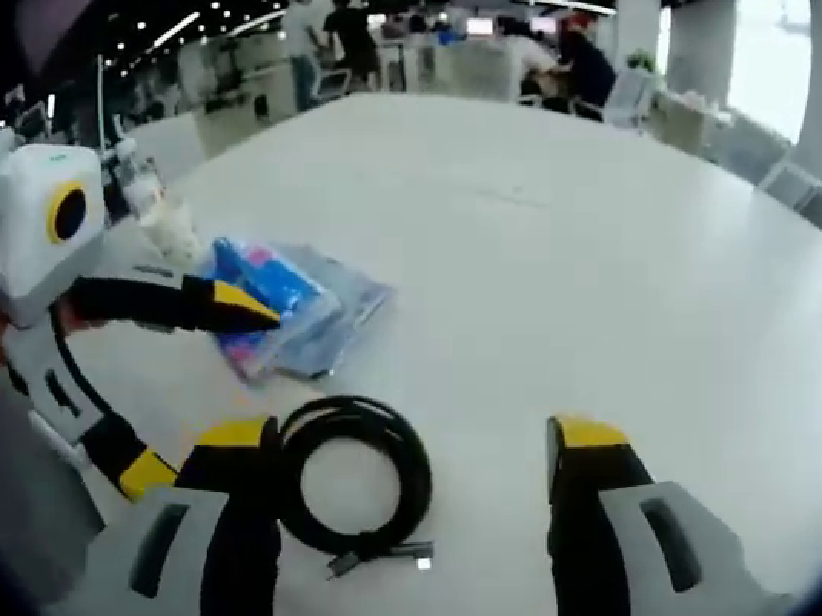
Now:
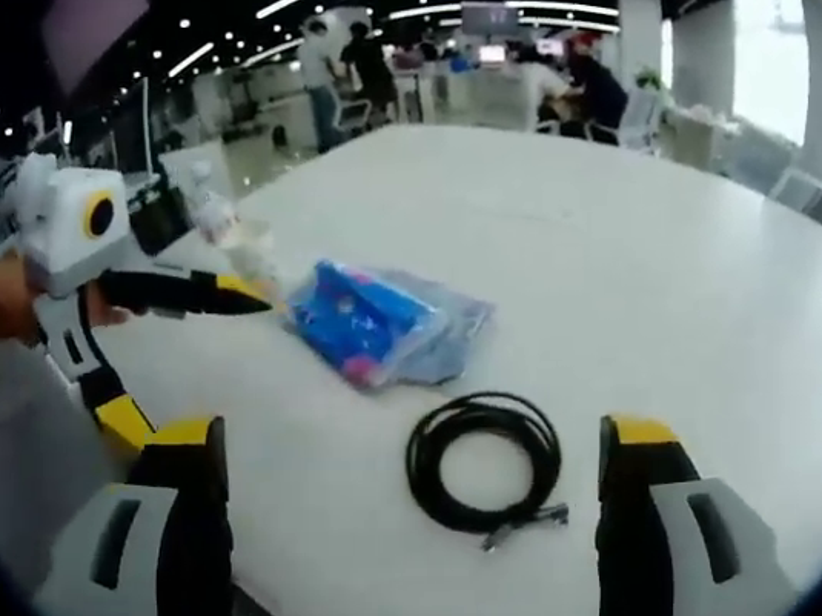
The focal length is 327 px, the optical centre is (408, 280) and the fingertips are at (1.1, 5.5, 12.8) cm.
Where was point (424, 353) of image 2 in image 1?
[307, 341]
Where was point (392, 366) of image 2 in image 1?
[268, 353]
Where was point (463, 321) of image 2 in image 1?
[357, 306]
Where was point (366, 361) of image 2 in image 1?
[243, 348]
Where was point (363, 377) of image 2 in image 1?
[240, 365]
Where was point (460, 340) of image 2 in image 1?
[347, 327]
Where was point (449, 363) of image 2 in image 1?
[327, 354]
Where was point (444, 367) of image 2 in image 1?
[322, 359]
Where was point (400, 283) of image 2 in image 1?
[298, 261]
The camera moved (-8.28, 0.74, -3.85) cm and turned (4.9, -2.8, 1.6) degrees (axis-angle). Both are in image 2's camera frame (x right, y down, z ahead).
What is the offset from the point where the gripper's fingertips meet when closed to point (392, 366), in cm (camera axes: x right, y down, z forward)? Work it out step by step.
In image 1: (268, 353)
Lens distortion: too large to triangulate
Depth by eye ≈ 27.4 cm
Right of the camera ≈ -1.4 cm
Down from the camera ≈ 7.4 cm
From the fingertips = (right, down, depth) − fingertips = (-1.4, 7.4, 27.4) − (1.1, 5.5, 12.8) = (-2.5, 1.9, 14.6) cm
Would the fingertips close on that exact spot? no
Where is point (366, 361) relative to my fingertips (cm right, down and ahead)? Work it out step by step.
In image 1: (243, 348)
Lens distortion: too large to triangulate
Depth by eye ≈ 27.1 cm
Right of the camera ≈ -3.6 cm
Down from the camera ≈ 7.0 cm
From the fingertips = (right, down, depth) − fingertips = (-3.6, 7.0, 27.1) − (1.1, 5.5, 12.8) = (-4.7, 1.5, 14.3) cm
Would the fingertips close on that exact spot? no
